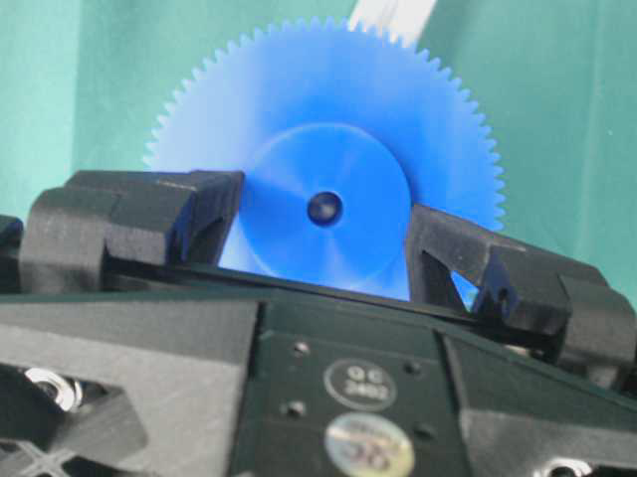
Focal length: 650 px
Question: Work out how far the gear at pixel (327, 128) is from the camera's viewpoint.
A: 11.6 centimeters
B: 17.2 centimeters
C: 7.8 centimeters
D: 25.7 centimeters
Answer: B: 17.2 centimeters

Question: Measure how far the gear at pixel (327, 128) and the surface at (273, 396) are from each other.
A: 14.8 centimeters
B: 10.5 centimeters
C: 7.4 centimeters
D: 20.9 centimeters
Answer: B: 10.5 centimeters

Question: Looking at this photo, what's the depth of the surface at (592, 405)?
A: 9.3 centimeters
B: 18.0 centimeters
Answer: A: 9.3 centimeters

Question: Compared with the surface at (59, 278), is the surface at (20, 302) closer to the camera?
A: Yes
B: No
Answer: A: Yes

